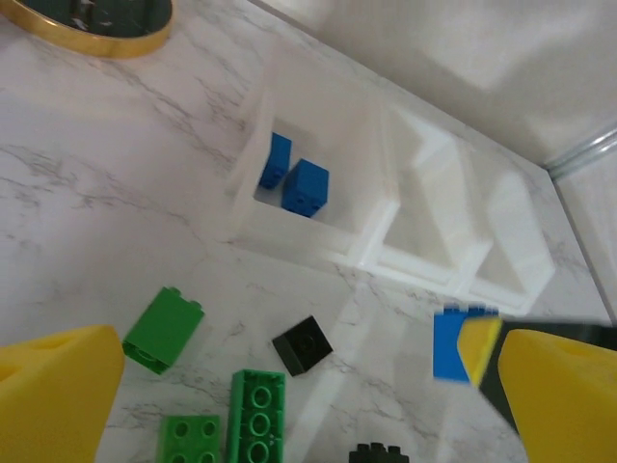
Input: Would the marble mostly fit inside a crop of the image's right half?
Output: No.
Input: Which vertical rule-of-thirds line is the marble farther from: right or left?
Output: Right.
